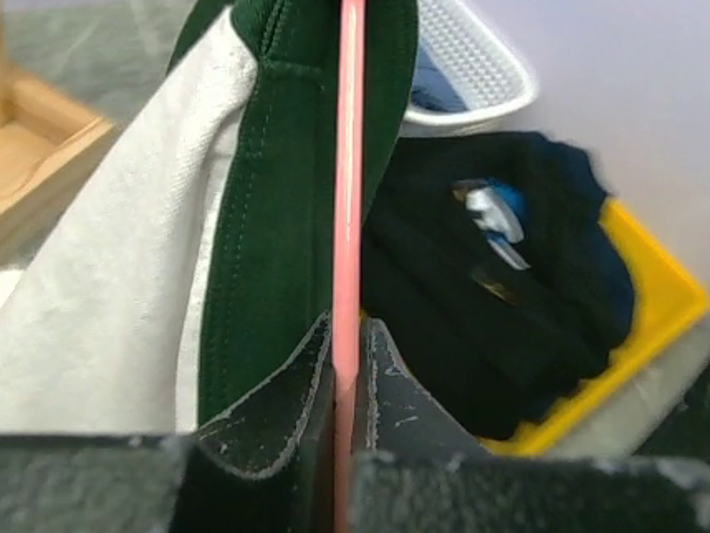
Depth check: which is nearer the camera, the yellow tray @ [652, 307] or the spot at [477, 307]?
Answer:
The spot at [477, 307]
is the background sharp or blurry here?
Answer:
The background is blurry, especially on the right side.
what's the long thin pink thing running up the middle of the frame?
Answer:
a pink rod or tube
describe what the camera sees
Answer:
A dark gripper with a pink rod along its middle is in front of a green and white garment, with dark fabric on a yellow container, a white basket and a wooden box behind.
